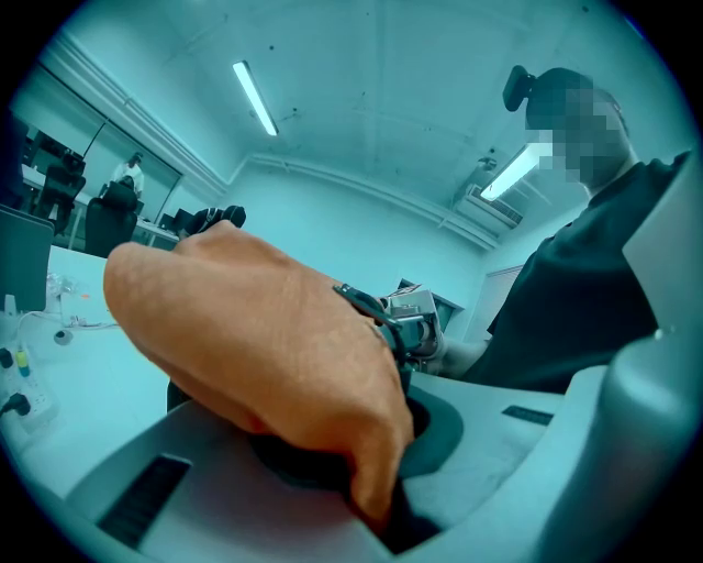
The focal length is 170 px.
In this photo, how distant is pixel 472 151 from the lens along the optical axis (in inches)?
59.52

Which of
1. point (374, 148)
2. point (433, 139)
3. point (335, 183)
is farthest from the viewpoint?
point (335, 183)

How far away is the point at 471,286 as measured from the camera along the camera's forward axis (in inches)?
94.96

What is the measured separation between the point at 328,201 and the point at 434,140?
1.88 metres

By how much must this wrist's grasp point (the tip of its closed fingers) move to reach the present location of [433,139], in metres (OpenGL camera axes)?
(1.077, 1.931, -1.549)

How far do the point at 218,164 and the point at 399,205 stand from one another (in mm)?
3479

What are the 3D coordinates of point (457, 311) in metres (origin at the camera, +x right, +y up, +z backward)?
(1.791, -0.517, -2.494)

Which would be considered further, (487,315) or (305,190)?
(305,190)

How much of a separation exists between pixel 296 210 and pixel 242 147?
6.665 feet

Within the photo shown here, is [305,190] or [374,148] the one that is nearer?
[374,148]

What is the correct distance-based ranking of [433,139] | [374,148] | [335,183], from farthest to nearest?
1. [335,183]
2. [374,148]
3. [433,139]

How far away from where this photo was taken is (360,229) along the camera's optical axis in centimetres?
261.8

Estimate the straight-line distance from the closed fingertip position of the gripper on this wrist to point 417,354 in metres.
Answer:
0.12

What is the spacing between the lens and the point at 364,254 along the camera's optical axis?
257.5cm

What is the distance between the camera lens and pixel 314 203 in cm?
271.1

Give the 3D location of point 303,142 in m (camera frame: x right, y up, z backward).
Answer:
(-0.883, 2.588, -2.500)

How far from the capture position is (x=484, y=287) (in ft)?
6.80

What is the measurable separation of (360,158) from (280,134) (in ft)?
5.42

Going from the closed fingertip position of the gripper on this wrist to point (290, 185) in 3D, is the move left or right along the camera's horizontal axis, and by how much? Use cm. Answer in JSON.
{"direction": "left", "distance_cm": 115.3}

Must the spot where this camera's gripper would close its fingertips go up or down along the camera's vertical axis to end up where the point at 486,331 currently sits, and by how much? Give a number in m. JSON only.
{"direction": "down", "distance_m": 0.575}

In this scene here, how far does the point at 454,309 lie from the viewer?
2.60 m

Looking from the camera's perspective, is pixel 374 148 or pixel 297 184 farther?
pixel 297 184

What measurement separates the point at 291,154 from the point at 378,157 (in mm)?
1873

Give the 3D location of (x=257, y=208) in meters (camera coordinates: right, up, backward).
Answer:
(-1.787, 1.392, -2.780)

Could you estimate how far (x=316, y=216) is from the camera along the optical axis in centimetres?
268.5

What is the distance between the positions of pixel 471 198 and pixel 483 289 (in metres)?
1.32

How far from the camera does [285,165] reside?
2607 millimetres
